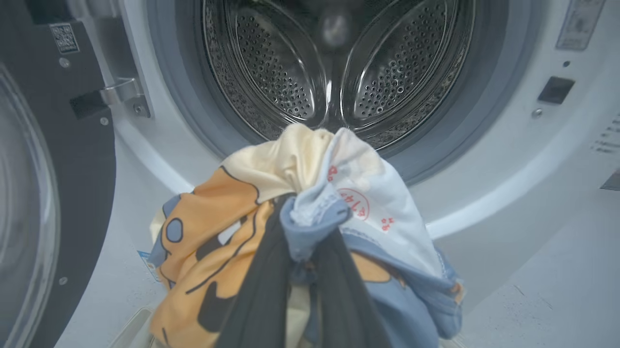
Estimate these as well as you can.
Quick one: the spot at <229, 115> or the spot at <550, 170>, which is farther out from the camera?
spot at <229, 115>
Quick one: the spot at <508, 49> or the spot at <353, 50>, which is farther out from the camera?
spot at <353, 50>
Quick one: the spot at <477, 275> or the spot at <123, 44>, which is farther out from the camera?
spot at <477, 275>
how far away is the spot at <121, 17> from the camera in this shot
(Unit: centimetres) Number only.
20.6
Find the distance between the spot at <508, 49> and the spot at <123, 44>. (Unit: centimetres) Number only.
33.5
